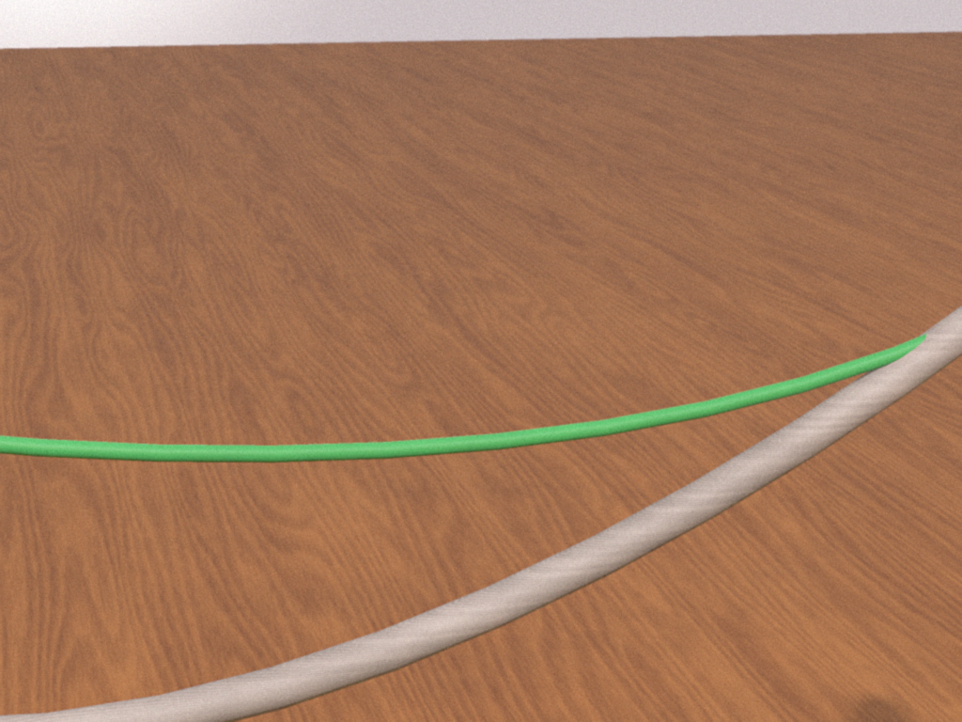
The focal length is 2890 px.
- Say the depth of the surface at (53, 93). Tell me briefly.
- I'd say 3.79m.
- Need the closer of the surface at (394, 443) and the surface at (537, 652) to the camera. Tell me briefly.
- The surface at (394, 443) is nearer the lens.
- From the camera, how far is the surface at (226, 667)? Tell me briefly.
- 1.25m from the camera.
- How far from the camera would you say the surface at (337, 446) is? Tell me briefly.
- 0.60m.
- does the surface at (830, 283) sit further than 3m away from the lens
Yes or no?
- no
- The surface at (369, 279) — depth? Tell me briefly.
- Looks like 2.28m.
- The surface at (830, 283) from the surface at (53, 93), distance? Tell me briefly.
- The distance is about 1.77m.
